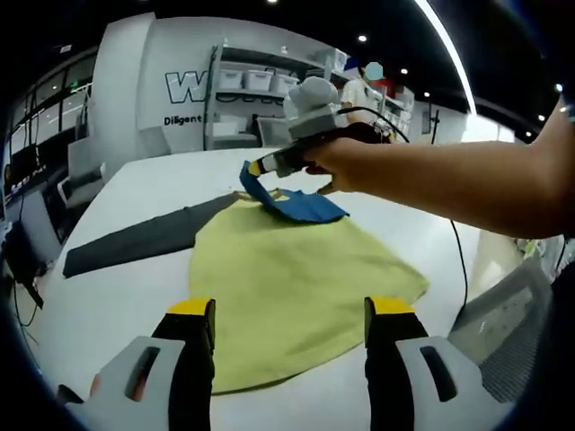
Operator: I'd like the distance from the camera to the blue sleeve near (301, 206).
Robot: About 45.8 centimetres from the camera.
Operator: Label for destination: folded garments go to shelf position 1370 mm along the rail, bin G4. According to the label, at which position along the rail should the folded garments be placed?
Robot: The folded garments should be placed at 1370 mm along the rail.
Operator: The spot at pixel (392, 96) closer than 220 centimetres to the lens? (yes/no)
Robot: no
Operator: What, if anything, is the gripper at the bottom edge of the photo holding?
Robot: Nothing
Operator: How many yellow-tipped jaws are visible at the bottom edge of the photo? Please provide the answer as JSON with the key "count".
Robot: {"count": 2}
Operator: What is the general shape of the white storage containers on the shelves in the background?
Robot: Rectangular
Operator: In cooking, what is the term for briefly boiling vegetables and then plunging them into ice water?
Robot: Blanching
